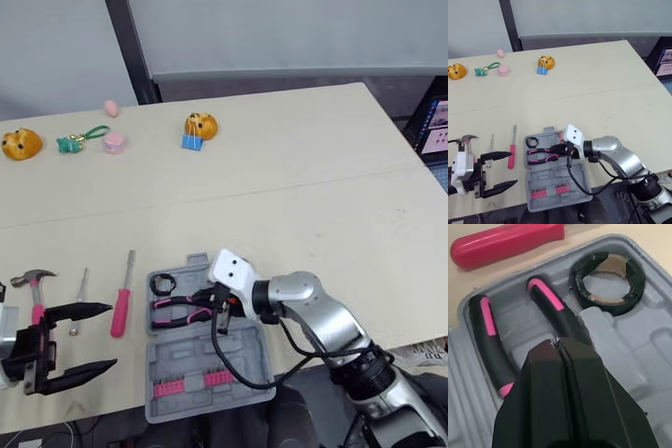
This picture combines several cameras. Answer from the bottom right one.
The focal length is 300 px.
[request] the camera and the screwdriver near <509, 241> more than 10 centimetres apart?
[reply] yep
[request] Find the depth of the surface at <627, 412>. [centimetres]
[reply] Depth: 6.7 centimetres.
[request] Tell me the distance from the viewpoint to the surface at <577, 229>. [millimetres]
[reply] 253 millimetres from the camera.
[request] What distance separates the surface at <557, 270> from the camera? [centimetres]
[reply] I'd say 20.3 centimetres.
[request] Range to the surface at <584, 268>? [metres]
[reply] Around 0.200 metres.
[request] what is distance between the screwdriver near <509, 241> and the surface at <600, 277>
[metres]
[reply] Somewhere around 0.078 metres.
